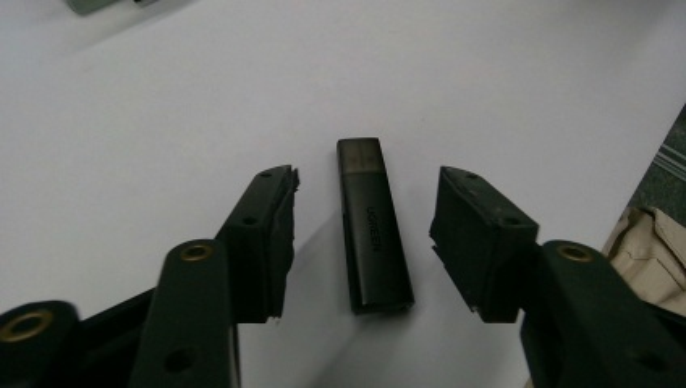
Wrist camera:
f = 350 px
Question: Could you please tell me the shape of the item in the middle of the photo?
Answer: It is a long, slim rectangular bar.

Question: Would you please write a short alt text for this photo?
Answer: A black UGREEN USB device lies on a white surface between the two dark jaws of a gripper.

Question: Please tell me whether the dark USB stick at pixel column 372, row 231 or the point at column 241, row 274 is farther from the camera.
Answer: dark USB stick at pixel column 372, row 231

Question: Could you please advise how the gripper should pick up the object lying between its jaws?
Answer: Close the jaws gently on its two long sides, then lift it without squeezing too hard.

